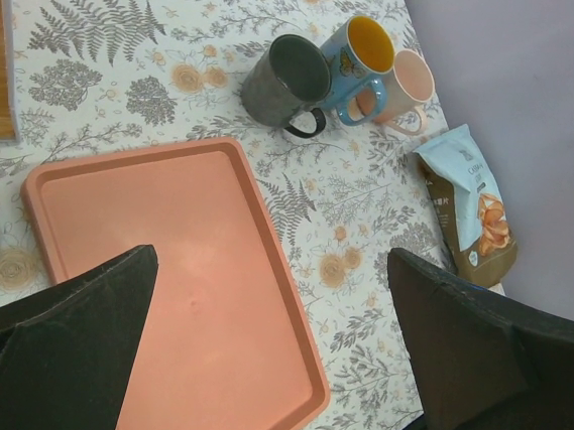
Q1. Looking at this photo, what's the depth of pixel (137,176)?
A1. 41.3 cm

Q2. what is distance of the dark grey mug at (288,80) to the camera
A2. 47.6 cm

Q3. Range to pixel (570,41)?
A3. 61.9 cm

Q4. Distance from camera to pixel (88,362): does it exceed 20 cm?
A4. no

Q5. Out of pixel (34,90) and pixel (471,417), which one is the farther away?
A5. pixel (34,90)

